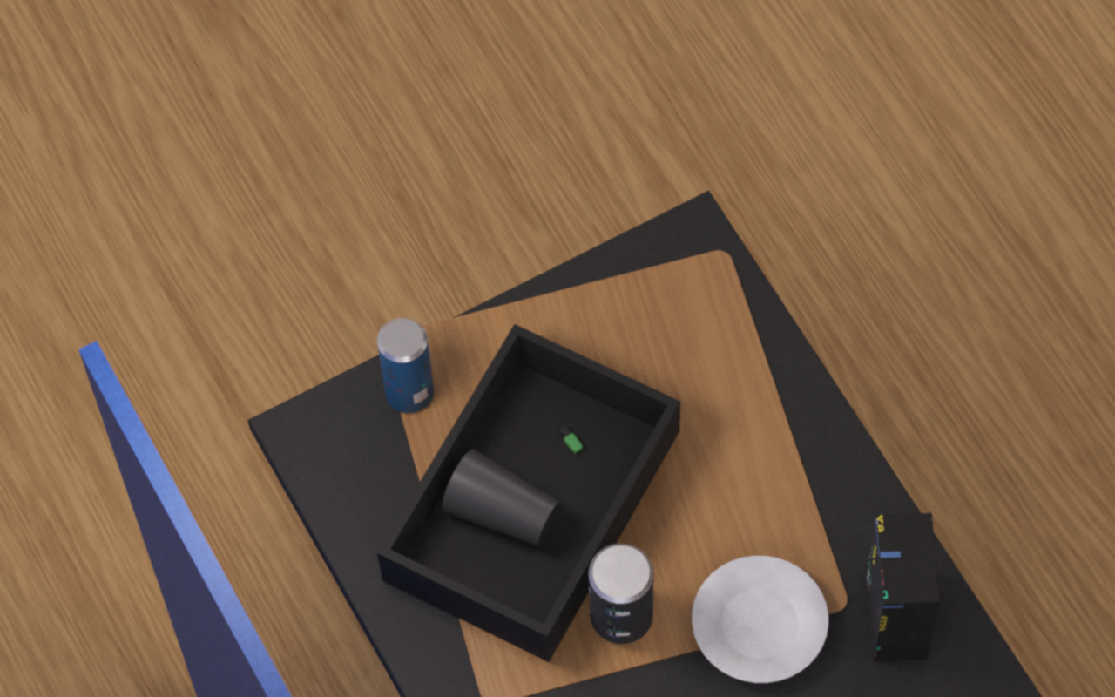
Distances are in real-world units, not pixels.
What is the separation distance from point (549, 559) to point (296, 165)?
1.17m

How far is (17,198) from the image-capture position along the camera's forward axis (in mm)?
4503

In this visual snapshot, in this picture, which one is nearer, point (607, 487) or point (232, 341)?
point (607, 487)

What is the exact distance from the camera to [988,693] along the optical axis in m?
3.44

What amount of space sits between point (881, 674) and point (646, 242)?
22.26 inches

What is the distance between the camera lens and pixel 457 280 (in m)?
4.43

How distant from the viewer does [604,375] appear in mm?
3523

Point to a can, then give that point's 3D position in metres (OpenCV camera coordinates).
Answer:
[406, 365], at (-0.159, 0.018, 3.481)

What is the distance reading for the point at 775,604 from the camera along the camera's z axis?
347.9 centimetres

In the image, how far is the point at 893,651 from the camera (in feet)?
11.25

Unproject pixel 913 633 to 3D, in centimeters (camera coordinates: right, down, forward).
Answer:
(36.4, 29.1, 338.7)

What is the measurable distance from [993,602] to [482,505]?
98.5cm

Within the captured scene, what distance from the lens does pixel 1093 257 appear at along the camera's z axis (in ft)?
14.52

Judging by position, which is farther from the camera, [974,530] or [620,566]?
[974,530]

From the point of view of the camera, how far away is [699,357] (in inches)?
142.27

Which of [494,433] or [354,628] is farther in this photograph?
[354,628]

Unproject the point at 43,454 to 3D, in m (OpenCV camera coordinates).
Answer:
(-0.672, 0.138, 4.332)

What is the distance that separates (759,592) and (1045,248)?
1117 mm
